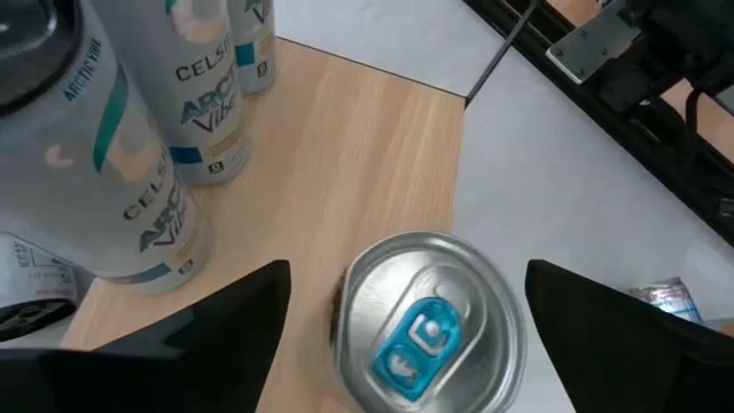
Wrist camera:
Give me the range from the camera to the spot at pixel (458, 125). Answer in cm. 29.6 cm
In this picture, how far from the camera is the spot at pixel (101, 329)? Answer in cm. 19.2 cm
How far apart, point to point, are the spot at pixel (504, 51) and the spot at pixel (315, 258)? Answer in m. 0.254 m
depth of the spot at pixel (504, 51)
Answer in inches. 13.2 in
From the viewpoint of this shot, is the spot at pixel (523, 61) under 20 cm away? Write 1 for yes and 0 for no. 0
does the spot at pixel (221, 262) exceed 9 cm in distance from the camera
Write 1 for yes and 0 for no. 1
